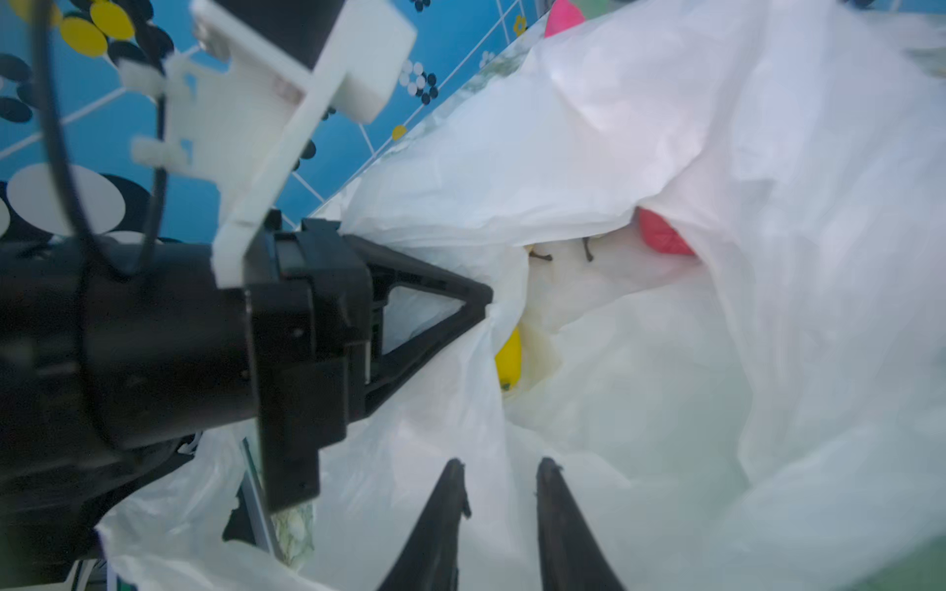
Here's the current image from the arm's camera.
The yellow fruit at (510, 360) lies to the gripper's right.
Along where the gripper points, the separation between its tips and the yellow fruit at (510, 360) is 139 millimeters.
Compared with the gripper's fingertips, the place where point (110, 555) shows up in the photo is lower.
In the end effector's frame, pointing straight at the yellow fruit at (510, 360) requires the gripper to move down.
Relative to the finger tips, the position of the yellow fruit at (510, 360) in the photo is higher.
